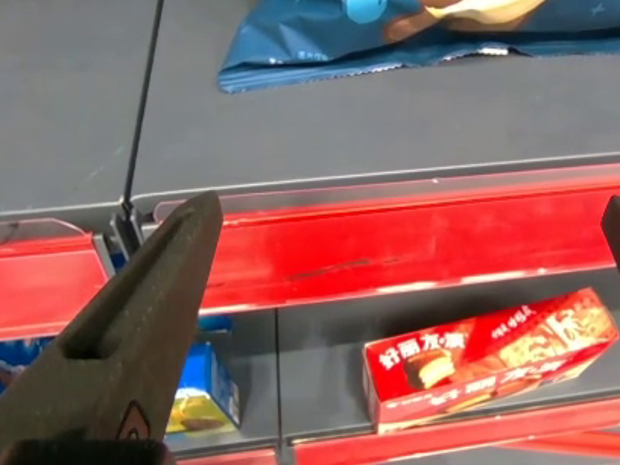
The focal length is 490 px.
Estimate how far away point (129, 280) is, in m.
0.09
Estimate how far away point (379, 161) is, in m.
0.18
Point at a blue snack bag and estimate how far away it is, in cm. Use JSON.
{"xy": [360, 11], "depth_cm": 18.1}
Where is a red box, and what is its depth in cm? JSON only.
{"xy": [459, 363], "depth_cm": 44.9}
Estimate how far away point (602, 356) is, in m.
0.56
